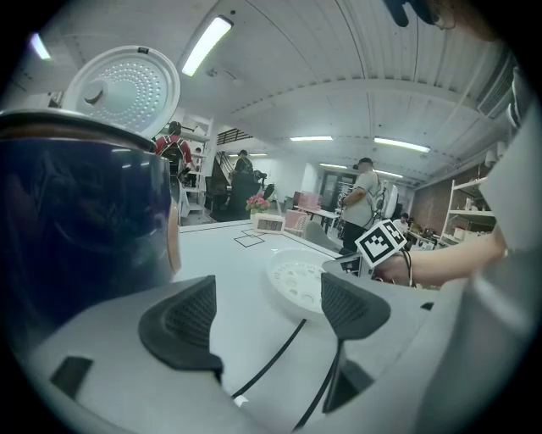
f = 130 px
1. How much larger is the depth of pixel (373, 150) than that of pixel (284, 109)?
The gap is 0.58 m.
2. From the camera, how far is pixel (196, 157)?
I'd estimate 2.78 m.
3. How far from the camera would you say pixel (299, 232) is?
I'd estimate 1.45 m.
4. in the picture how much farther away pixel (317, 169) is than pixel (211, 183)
By about 2.88 m.
